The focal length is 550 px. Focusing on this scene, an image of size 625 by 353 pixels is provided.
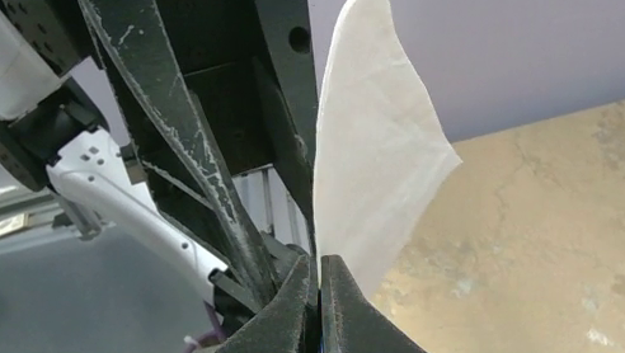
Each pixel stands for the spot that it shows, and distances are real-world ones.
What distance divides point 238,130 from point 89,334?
20.12 inches

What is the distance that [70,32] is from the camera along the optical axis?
293 millimetres

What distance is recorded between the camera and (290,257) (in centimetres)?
47.3

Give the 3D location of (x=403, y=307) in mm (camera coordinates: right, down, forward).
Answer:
(96, 139, 575)

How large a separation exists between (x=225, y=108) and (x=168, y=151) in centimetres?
3.1

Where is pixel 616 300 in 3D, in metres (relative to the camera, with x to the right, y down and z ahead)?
(0.299, 0.122, 0.526)

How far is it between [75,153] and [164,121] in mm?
376

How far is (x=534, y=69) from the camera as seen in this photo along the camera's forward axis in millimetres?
733

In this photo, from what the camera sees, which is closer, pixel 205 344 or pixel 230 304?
pixel 230 304

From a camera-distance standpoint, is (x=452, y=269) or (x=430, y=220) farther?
(x=430, y=220)

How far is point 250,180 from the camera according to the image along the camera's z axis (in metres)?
0.783

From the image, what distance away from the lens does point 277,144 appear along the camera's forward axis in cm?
21.6

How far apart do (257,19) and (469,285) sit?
0.464m

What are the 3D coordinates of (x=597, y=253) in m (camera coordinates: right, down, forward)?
(0.302, 0.081, 0.570)

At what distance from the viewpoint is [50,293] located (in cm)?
69.6

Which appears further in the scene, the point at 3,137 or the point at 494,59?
the point at 494,59

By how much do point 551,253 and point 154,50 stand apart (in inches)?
20.70

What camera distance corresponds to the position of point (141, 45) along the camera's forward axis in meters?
0.173

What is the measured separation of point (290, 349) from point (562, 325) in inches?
20.28

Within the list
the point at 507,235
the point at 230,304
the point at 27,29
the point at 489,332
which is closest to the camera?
the point at 27,29

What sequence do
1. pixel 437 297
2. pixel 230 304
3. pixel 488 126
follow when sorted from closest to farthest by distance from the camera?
pixel 230 304, pixel 437 297, pixel 488 126

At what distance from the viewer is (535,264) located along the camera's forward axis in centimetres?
57.7

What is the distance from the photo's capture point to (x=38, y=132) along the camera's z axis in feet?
1.650
